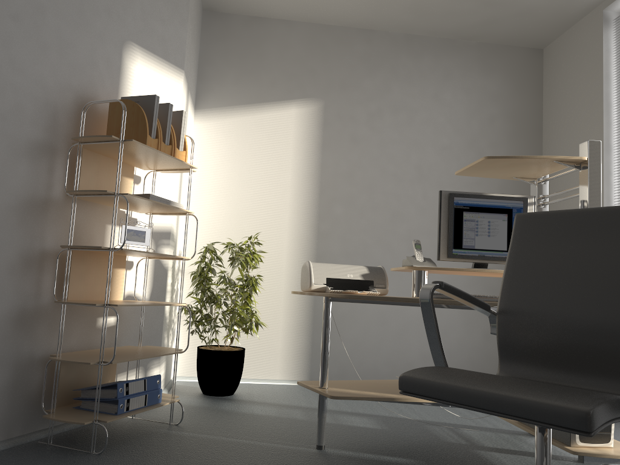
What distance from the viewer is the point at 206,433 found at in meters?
2.70

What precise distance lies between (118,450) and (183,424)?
534 mm

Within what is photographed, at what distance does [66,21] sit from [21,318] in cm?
142

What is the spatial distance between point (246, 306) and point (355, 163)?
1522 mm

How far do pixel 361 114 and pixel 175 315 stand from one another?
2220 millimetres

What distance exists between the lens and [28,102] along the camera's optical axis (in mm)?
2402

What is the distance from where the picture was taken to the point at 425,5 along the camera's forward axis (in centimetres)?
417

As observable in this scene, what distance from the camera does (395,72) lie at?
4.59m

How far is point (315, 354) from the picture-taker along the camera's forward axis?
4.27 metres

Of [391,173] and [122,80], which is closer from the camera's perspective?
[122,80]

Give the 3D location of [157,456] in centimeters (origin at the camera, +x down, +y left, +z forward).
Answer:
(96, 65, 230)

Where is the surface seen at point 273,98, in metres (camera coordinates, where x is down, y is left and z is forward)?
(-1.11, 0.30, 4.44)

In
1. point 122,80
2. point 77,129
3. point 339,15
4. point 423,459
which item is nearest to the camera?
point 423,459

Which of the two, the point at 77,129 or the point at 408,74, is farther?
the point at 408,74

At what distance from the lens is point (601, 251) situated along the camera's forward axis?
160 cm

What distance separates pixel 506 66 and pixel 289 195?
7.40ft

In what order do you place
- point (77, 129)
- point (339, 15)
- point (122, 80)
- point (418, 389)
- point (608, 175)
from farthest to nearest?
point (339, 15) > point (608, 175) > point (122, 80) > point (77, 129) > point (418, 389)

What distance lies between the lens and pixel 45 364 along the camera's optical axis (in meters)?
2.51

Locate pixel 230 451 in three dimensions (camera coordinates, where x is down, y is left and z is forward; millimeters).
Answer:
(986, 358, 2411)

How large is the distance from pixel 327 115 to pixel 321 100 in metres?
0.13

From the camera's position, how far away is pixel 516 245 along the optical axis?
71.3 inches

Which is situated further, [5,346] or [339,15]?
[339,15]

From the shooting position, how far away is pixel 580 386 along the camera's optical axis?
1.55m
